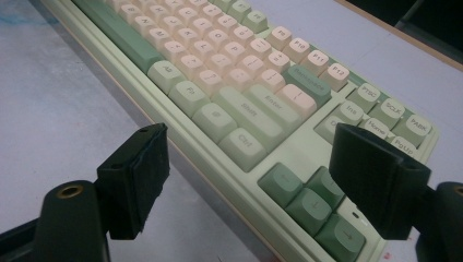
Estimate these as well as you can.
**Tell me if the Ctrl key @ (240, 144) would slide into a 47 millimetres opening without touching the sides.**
yes

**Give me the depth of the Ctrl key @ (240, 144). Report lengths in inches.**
roughly 5.1 inches

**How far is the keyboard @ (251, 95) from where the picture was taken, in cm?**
roughly 15.5 centimetres

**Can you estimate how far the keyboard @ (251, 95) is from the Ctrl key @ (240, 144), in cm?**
roughly 4.0 centimetres

